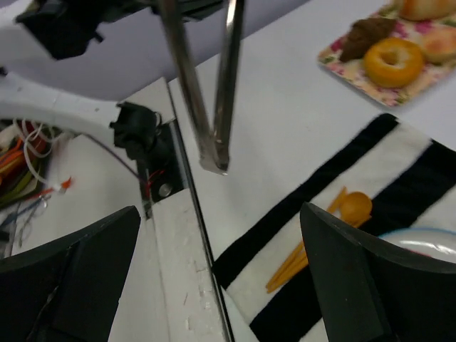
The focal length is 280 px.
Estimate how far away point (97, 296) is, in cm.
10.1
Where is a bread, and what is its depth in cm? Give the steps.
Location: (437, 45)
Endpoints: (438, 28), (438, 63)
Size in pixels = 63 - 28 = 35 px
True size ≈ 5.7 cm
Depth = focal length * true size / size in pixels = 280 * 5.7 / 35 = 45.6 cm
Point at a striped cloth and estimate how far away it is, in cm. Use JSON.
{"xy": [402, 169], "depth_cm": 40.5}
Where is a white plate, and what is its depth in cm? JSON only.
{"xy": [434, 242], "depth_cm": 34.1}
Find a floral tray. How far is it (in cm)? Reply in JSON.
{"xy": [350, 71], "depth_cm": 53.6}
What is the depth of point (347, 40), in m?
0.542
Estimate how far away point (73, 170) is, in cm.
73.3
